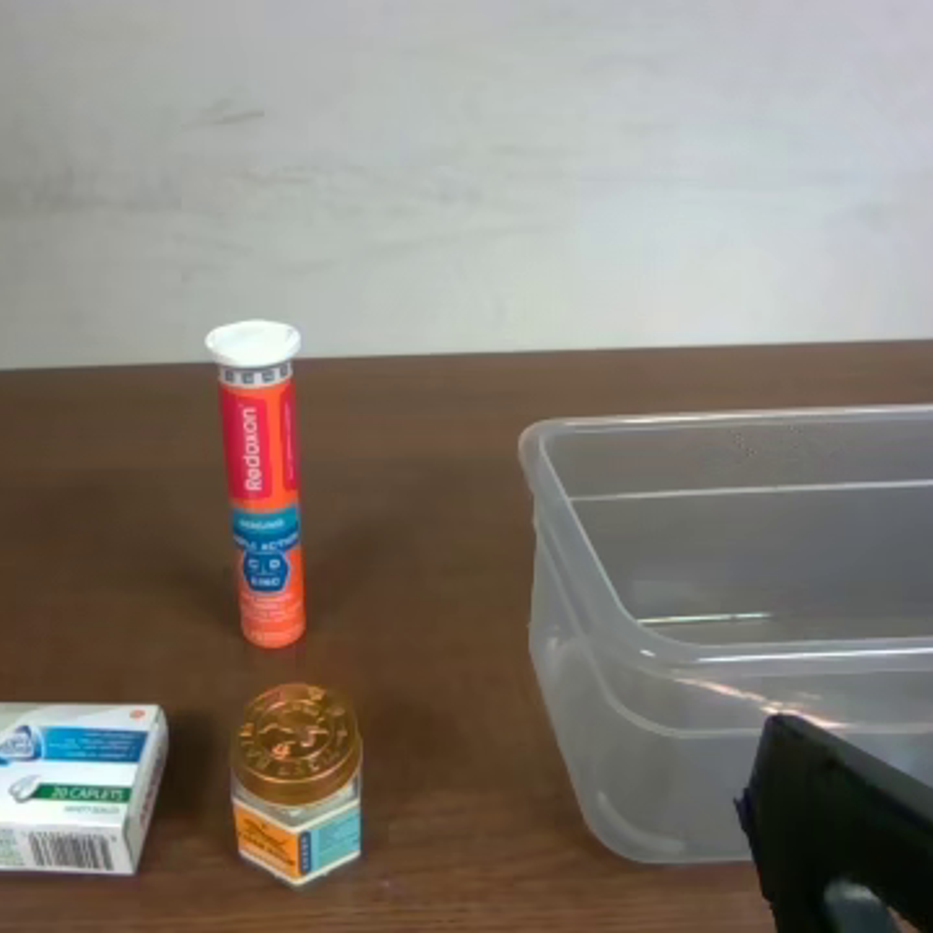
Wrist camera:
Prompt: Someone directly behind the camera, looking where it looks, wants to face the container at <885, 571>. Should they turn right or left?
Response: right

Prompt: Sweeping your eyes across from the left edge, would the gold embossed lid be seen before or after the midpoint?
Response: before

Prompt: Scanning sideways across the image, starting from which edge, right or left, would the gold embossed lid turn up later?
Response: right

